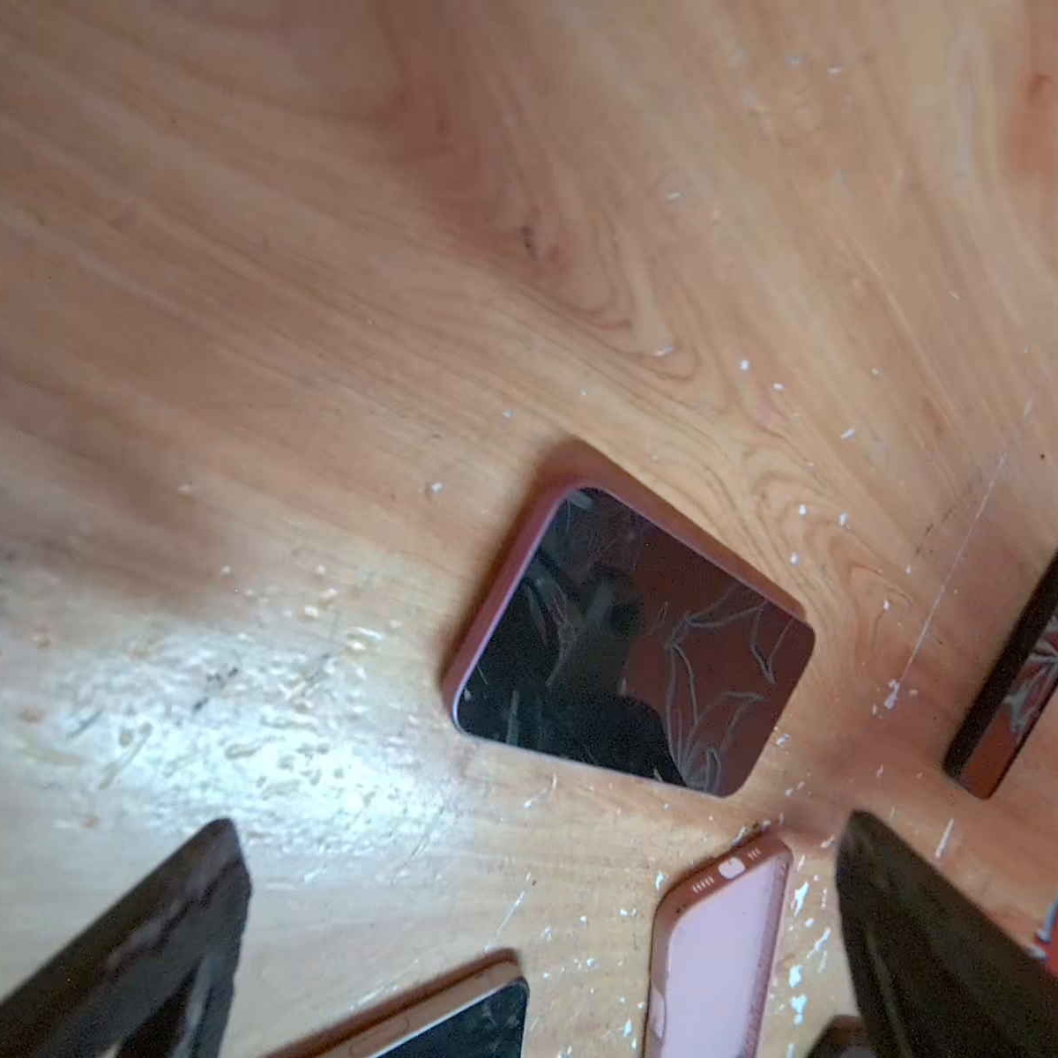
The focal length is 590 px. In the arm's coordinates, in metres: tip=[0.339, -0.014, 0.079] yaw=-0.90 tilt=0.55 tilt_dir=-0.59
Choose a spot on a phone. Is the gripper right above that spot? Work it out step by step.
Phone: pixel (631, 663)
Where the gripper would land: (388, 653)
Offset right in the image ≈ 0.072 m
Offset up in the image ≈ -0.020 m
Image right, in the arm's axes = (cos(yaw), sin(yaw)) = (cos(-0.90), sin(-0.90)) = (0.622, -0.783)
Image up, in the arm's axes = (-sin(yaw), cos(yaw)) = (0.783, 0.622)
Move = offset right * image right + offset up * image up = 0.072 * (0.622, -0.783) + (-0.020) * (0.783, 0.622) = (0.029, -0.069) m
New position = tip + move = (0.339, -0.014) + (0.029, -0.069) = (0.368, -0.083) m
Distance to move = sqrt(0.029^2 + (-0.069)^2) = 0.075 m
Lined up (within 0.02 m)? 0.075 >= 0.02, so no
